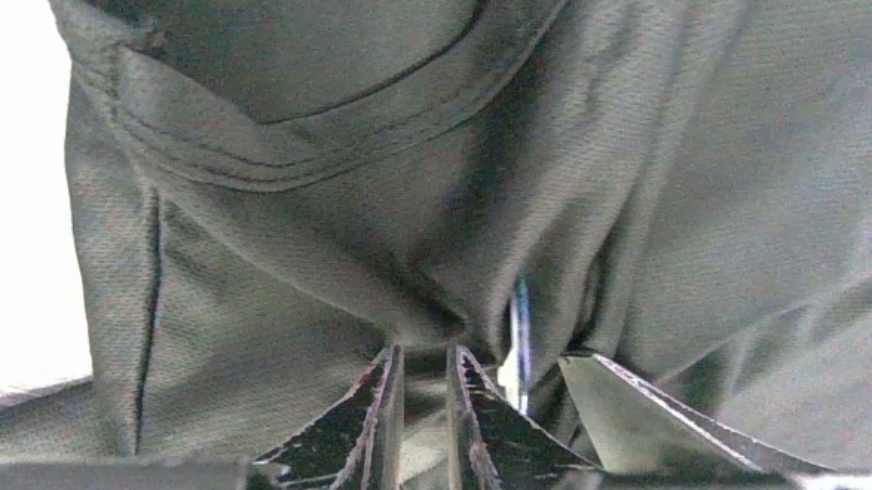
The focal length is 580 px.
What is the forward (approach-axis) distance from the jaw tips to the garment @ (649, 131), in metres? Still 0.041 metres.
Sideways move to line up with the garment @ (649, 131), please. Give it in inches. Probably 2.2 inches right.
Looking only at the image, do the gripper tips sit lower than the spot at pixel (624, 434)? No.
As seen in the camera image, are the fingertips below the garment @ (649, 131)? Yes.
